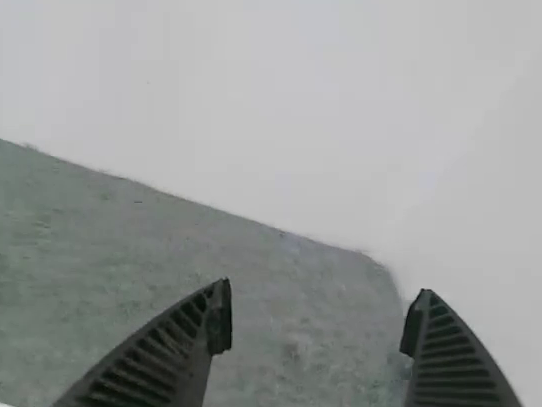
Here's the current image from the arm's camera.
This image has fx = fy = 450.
Q: Which is nearer in depth, the surface at column 396, row 65 or the surface at column 10, row 77?
A: surface at column 10, row 77
Q: how far apart the surface at column 272, row 299 and the surface at column 387, row 25
I need it in cm. Leave out the unit.
A: 35.9
Q: Give me the range from the camera to the surface at column 272, row 299. I need it in cm. Leave out the unit.
A: 53.3
